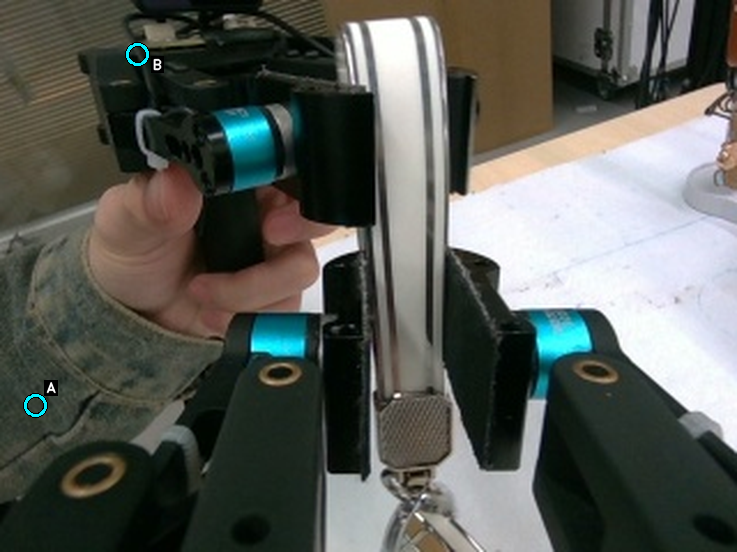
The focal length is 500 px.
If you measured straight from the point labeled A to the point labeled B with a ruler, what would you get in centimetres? 18.2 centimetres.
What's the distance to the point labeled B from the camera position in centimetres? 15.2 centimetres.
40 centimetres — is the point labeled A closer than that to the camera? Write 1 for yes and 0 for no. 1
